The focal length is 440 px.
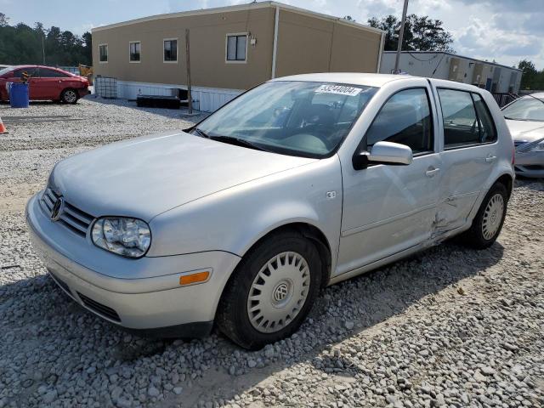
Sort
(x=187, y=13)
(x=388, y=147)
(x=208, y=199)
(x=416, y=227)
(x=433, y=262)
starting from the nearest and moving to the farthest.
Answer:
(x=208, y=199), (x=388, y=147), (x=416, y=227), (x=433, y=262), (x=187, y=13)

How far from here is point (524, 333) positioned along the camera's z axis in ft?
10.3

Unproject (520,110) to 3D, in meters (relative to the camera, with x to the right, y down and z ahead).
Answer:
(5.34, -2.00, 9.50)

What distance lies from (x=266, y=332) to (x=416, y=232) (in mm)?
1557

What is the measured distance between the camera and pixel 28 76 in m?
17.2

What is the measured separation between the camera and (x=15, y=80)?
17.0 m

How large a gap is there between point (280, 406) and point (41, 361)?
1.37 m

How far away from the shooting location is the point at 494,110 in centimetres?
443

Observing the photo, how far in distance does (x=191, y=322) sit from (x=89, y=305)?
1.89ft

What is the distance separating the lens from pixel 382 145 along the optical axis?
9.41 ft

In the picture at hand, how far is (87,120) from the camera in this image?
13.9 meters

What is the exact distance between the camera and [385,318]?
10.5 feet

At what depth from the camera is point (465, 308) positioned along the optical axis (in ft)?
11.2

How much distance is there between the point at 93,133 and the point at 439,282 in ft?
31.9

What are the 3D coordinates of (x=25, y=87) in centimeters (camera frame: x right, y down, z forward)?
(-892, -420, 1603)

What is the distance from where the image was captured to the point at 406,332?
119 inches

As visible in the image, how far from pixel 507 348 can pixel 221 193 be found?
7.11ft

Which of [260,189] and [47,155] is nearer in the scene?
[260,189]

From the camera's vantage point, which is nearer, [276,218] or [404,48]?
[276,218]

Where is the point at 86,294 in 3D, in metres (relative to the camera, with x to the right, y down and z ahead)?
(-0.99, 0.48, 2.36)

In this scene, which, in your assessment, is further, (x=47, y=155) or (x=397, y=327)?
(x=47, y=155)

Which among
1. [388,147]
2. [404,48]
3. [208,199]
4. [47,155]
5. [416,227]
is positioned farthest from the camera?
[404,48]

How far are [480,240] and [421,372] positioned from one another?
2.29 meters
